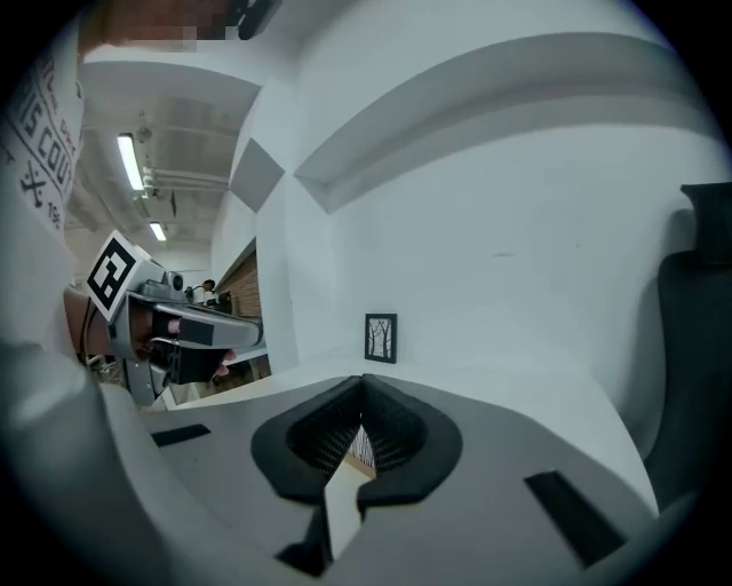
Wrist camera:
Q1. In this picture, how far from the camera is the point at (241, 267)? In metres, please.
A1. 1.818 m.

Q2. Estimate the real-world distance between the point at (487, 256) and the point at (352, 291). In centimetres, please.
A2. 44.3 cm.

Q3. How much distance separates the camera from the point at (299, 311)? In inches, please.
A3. 22.8 in.

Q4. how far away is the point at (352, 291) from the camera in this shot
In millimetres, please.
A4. 635 mm.

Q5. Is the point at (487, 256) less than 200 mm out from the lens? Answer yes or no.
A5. No.

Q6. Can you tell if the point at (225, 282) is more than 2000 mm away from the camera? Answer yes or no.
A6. Yes.

